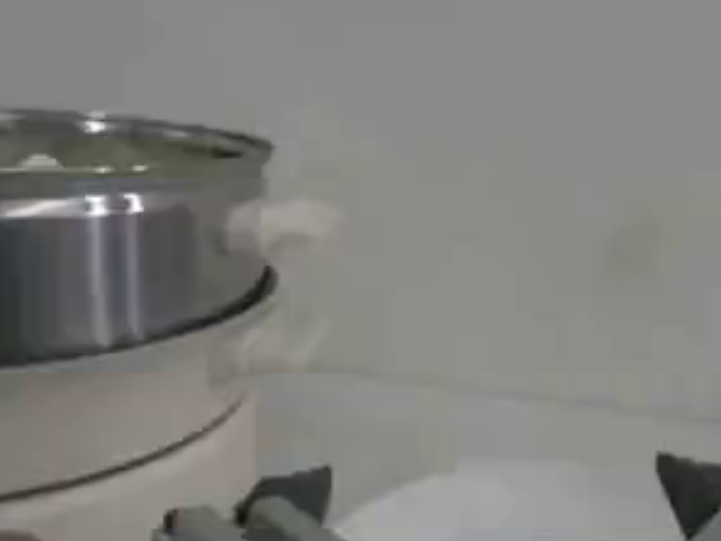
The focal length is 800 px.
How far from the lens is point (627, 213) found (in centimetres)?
62.3

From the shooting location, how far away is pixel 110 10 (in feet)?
2.29

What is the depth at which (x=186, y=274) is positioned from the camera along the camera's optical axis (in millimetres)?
357

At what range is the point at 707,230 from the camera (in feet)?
2.00

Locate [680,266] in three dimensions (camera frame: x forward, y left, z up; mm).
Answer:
(621, -261, 3)

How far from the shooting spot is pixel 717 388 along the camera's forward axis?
0.63 metres

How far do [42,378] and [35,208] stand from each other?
6.6cm

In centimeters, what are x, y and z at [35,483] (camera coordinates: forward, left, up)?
(33.7, 13.0, -8.6)

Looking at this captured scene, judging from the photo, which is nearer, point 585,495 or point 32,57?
point 585,495

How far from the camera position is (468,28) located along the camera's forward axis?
0.62 meters

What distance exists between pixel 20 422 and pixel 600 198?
45.8 centimetres

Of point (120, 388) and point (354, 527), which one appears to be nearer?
point (120, 388)

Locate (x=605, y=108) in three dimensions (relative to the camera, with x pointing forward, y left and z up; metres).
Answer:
(0.609, -0.193, 0.127)

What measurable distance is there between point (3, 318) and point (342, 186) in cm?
39.7

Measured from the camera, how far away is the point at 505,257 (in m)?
0.66

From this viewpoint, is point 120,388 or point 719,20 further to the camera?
point 719,20

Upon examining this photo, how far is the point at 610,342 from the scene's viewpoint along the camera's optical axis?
25.57 inches

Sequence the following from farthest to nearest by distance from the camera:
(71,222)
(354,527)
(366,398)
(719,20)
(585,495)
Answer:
(366,398) → (719,20) → (585,495) → (354,527) → (71,222)

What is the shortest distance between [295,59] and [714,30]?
33.2cm

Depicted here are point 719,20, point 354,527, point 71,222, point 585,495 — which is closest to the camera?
point 71,222

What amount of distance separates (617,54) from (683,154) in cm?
9.3

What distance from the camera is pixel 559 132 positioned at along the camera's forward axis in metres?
0.62

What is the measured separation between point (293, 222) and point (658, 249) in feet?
1.19
